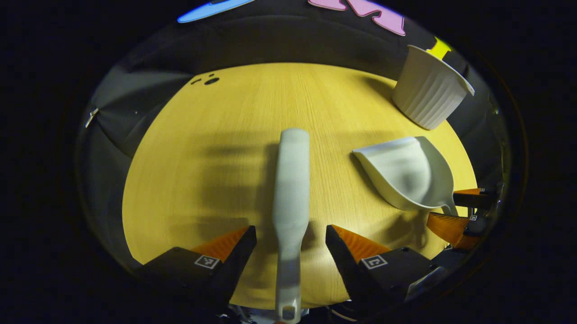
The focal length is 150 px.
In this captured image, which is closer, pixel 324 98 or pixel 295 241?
pixel 295 241

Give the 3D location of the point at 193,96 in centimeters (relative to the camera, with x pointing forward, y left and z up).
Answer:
(31.2, 27.9, 22.9)

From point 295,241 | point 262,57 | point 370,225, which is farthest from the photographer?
point 262,57

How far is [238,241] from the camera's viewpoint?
0.329 ft

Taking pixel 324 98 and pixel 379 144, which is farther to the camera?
pixel 324 98

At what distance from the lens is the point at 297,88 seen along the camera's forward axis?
1.002 ft

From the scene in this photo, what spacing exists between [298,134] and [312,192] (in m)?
0.087

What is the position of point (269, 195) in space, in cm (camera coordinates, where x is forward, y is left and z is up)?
(18.3, 2.4, -4.6)

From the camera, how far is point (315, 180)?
7.63 inches

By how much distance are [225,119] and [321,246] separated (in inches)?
11.57

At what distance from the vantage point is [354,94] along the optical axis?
0.306 meters

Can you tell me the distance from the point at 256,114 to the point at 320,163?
16.2cm

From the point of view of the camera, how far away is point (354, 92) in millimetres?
309

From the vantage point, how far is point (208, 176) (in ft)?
0.638

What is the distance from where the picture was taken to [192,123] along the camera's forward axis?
0.252 m

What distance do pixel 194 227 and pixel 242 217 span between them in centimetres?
7.8

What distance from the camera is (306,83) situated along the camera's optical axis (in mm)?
321

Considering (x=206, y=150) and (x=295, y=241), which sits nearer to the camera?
(x=295, y=241)

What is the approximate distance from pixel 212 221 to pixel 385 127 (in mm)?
369

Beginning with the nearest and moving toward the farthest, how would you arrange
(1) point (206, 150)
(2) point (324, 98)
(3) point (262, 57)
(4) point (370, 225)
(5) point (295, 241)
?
(5) point (295, 241)
(4) point (370, 225)
(1) point (206, 150)
(2) point (324, 98)
(3) point (262, 57)

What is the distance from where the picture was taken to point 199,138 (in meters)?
0.231

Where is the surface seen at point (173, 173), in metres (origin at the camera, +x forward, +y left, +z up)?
(0.195, 0.203, -0.016)

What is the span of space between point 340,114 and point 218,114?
251 millimetres
